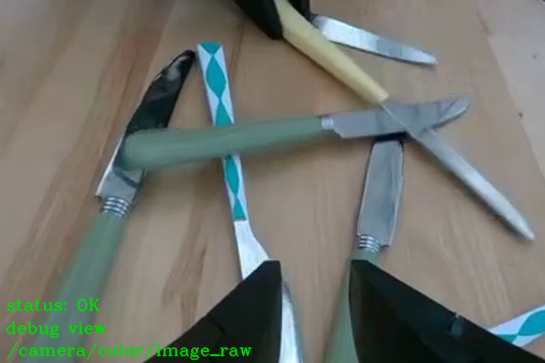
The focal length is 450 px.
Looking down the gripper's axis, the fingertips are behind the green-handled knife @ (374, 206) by 10.4 cm.
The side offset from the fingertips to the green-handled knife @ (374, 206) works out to 4.0 cm right.
